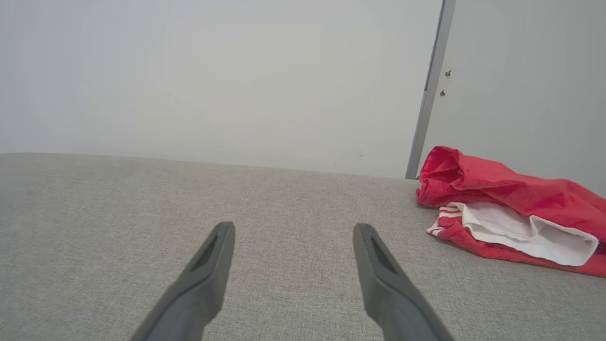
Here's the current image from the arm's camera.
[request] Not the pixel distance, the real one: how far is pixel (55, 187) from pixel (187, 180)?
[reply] approx 17.2 cm
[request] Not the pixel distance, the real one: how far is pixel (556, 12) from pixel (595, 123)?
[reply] approx 26.7 cm
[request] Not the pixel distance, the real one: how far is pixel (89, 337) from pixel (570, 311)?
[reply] approx 36.4 cm
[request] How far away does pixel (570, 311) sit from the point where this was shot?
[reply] Somewhere near 23.7 cm.
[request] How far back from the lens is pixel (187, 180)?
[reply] It's roughly 39.3 cm from the lens.
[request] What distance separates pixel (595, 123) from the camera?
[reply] 67.7 cm or so.
